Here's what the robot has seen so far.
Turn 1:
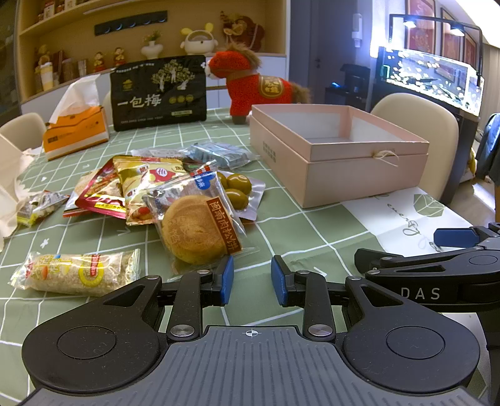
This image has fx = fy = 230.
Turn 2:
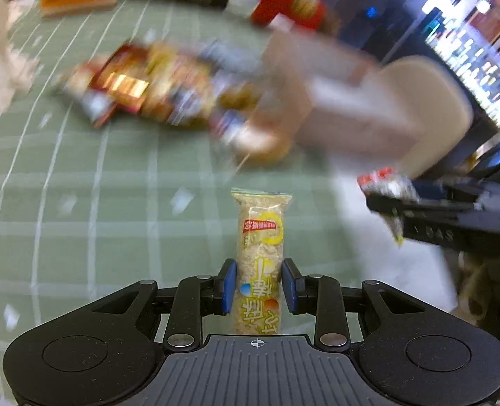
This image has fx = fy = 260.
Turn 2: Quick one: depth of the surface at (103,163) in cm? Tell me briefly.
It's about 20.3 cm away.
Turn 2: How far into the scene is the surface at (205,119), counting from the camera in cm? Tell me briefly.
The depth is 24.9 cm.
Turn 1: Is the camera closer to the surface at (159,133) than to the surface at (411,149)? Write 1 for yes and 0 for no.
0
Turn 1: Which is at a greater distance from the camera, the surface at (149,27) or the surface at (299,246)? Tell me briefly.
I'd go with the surface at (149,27).
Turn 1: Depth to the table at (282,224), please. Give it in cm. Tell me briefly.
Maybe 21.1 cm.
